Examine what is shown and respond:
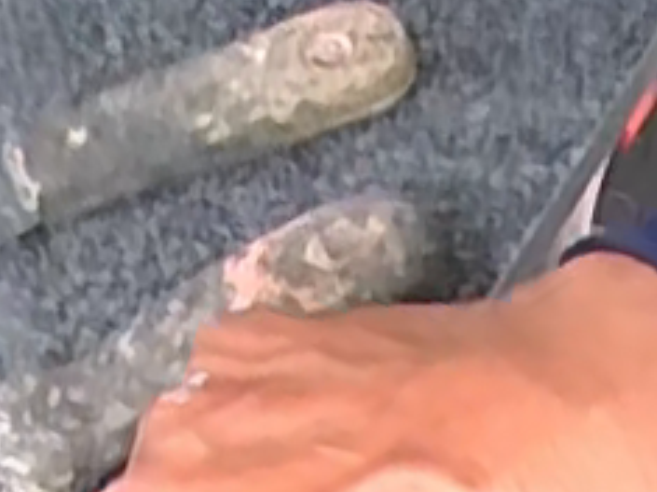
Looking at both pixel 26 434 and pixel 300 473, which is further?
pixel 26 434

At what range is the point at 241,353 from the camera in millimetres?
293

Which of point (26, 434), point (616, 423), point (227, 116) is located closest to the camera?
point (616, 423)

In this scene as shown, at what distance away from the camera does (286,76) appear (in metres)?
0.416

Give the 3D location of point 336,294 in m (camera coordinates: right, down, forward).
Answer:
(0.002, 0.011, 0.362)

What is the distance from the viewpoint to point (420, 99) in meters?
0.430

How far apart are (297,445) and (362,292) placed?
0.094 meters

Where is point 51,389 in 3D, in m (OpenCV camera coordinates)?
(-0.061, 0.032, 0.364)

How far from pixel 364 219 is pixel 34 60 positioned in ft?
0.416

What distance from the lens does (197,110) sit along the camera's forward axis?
411 mm

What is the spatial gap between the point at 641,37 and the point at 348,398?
0.197m

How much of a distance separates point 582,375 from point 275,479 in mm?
53

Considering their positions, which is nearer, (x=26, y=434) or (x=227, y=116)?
(x=26, y=434)

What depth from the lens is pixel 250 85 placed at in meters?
0.416

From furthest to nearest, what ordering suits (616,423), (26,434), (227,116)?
1. (227,116)
2. (26,434)
3. (616,423)

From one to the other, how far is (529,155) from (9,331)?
0.136 metres

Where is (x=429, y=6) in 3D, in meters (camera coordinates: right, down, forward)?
(0.028, -0.066, 0.449)

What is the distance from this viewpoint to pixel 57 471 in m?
0.356

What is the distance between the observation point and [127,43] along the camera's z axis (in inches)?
17.72

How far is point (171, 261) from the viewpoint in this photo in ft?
1.331

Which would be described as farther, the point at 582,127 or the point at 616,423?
the point at 582,127

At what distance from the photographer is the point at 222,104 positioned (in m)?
0.411

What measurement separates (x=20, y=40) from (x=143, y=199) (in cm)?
7.1
